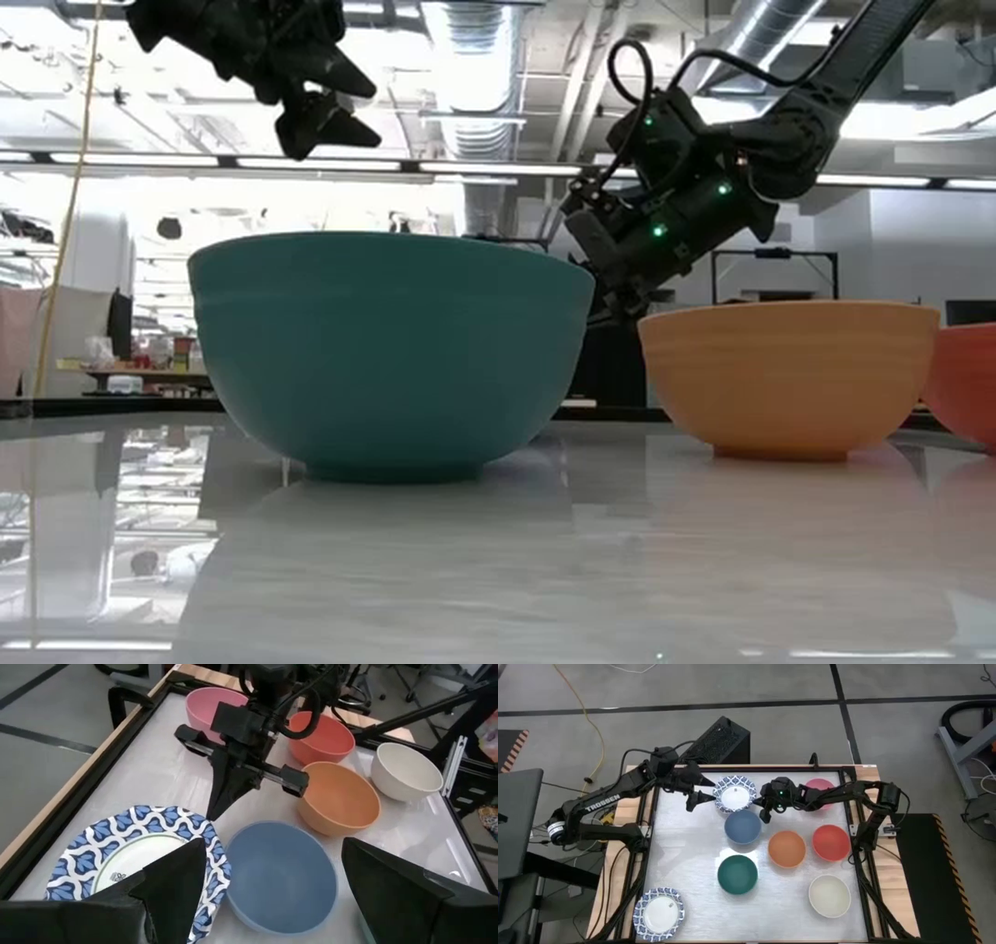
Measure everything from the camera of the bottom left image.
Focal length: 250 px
What planar nudge makes the fingers point straight at the patterned bowl at (117, 874)?
(a) 17.7 cm left, 13.2 cm up (b) 17.7 cm left, 13.2 cm down (c) 17.7 cm right, 13.2 cm up (d) 17.7 cm right, 13.2 cm down
(b)
how far left right up down to get on the blue bowl at (281, 874)
(a) 3.5 cm right, 17.5 cm up (b) 3.5 cm left, 17.5 cm down (c) 3.5 cm right, 17.5 cm down (d) 3.5 cm left, 17.5 cm up
(c)
How far to go forward till I'm level with the blue bowl at (281, 874)?
(a) 36.1 cm (b) 22.9 cm (c) 57.0 cm (d) 14.5 cm
(b)
From the tips of the fingers, how far forward along the approach axis is the patterned bowl at (117, 874)?
(a) 36.3 cm (b) 16.6 cm
(b)
